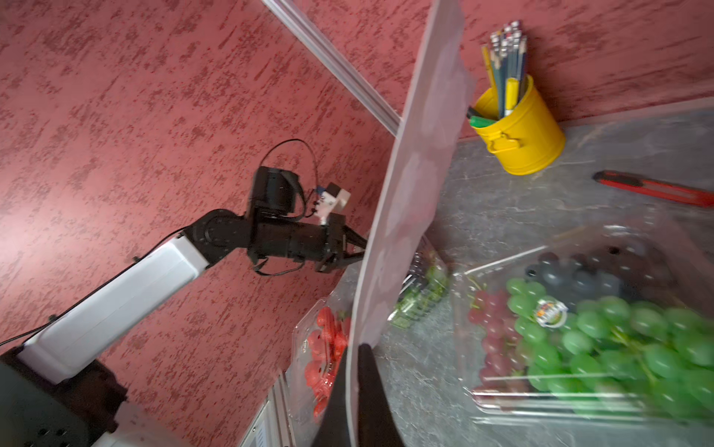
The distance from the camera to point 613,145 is 0.333 meters.
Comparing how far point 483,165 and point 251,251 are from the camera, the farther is point 483,165.
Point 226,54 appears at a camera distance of 0.556 meters.
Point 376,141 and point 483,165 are 0.320 meters apart.
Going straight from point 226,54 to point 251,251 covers 0.449 meters.
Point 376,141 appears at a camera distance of 0.730 meters.
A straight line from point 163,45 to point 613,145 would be 0.794 meters long.
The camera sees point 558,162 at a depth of 0.381 meters.
